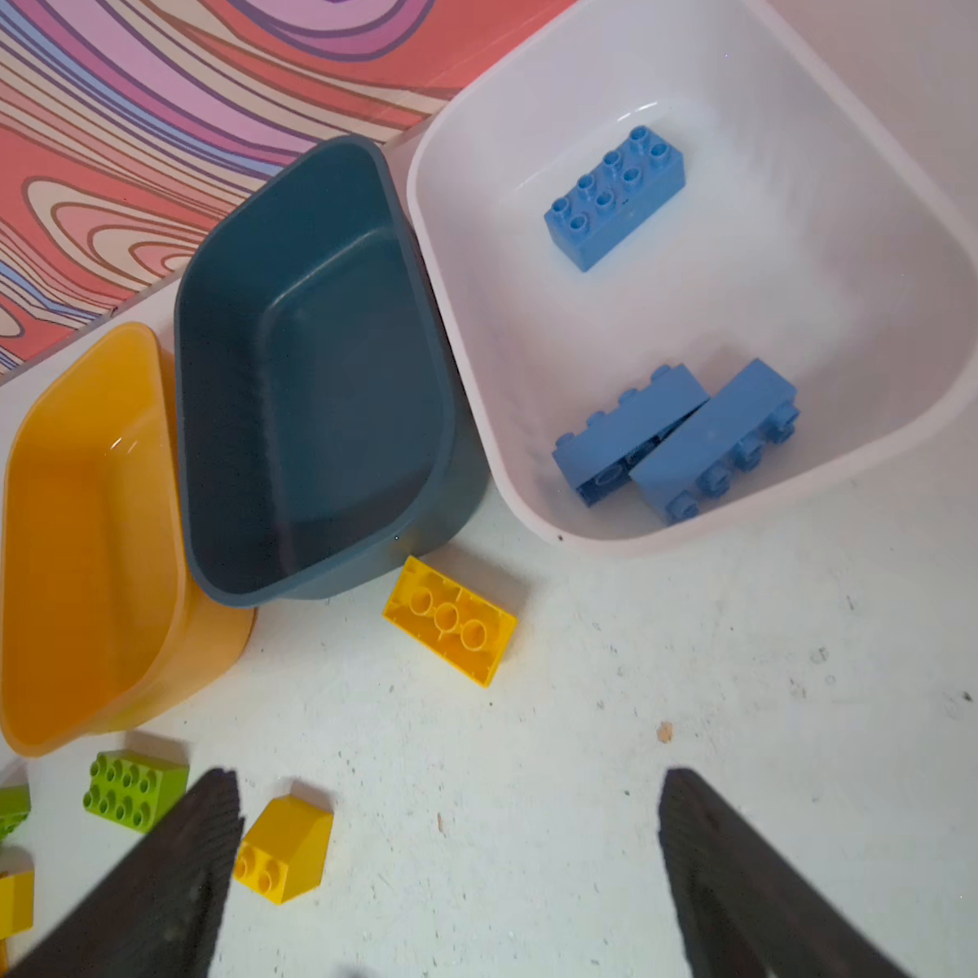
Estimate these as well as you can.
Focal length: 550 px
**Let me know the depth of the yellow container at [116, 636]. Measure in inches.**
15.4 in.

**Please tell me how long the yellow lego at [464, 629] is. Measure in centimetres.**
6.2 cm.

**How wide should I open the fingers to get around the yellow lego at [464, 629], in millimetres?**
31 mm.

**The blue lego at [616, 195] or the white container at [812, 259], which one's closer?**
The white container.

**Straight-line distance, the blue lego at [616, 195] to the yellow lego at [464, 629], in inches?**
8.4 in.

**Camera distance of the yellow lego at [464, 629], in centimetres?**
25.1 cm.

